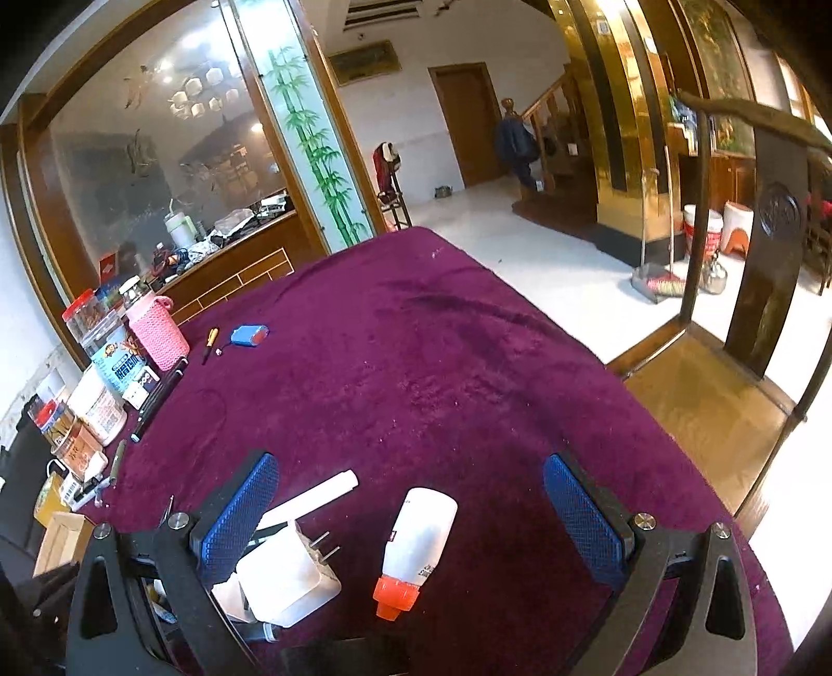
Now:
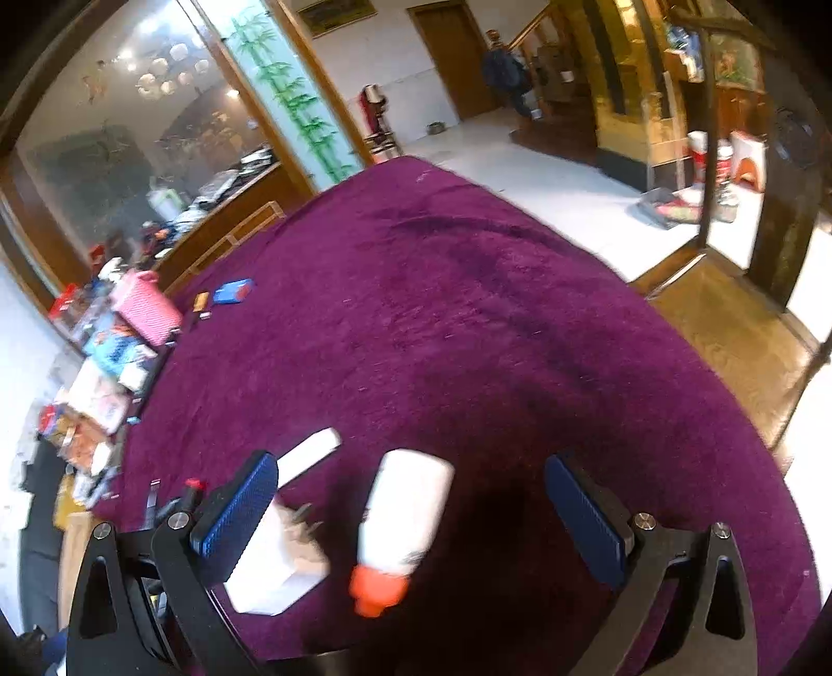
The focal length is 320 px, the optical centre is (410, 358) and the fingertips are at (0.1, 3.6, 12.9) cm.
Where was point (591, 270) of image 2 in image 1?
[577, 355]
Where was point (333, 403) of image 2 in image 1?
[354, 450]
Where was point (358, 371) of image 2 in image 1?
[377, 424]
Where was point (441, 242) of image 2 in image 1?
[452, 320]
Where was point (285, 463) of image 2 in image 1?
[307, 497]
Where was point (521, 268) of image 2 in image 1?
[519, 350]
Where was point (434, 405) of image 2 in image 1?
[444, 457]
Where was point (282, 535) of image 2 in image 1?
[309, 555]
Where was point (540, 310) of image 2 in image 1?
[533, 387]
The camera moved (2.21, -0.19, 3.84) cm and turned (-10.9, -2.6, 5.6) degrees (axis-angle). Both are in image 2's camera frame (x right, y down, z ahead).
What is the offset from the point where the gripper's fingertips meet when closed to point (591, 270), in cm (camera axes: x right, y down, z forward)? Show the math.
Match in image 1: (577, 355)
Lens distortion: too large to triangulate
Depth by eye ≈ 16.4 cm
Right of the camera ≈ 10.8 cm
Down from the camera ≈ -5.3 cm
From the fingertips = (right, down, depth) − fingertips = (10.8, -5.3, 16.4) − (0.1, 3.6, 12.9) = (10.7, -8.9, 3.5) cm
If I closed now, would that point be between the fingertips? no
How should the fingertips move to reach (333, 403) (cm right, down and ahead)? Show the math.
Match in image 1: (354, 450)
Lens distortion: small
Without the rotation = (354, 450) rotated by (10.9, 2.6, -5.6) degrees = (377, 391)
Disparity in x = 377 − 333 = 44 px
Pixels from centre = 377 − 410 = -33 px
Depth = (focal length × move right − pixels from centre × move ahead) / disparity = (320 × 2.21 − (-33) × 3.84) / 44 = (707.2 − (-126.72)) / 44 = 833.92 / 44 = 19.0 cm
Right of the camera ≈ -4.7 cm
Down from the camera ≈ 2.8 cm
From the fingertips = (right, down, depth) − fingertips = (-4.7, 2.8, 19.0) − (0.1, 3.6, 12.9) = (-4.8, -0.8, 6.1) cm
If I closed now, would that point be between the fingertips? no
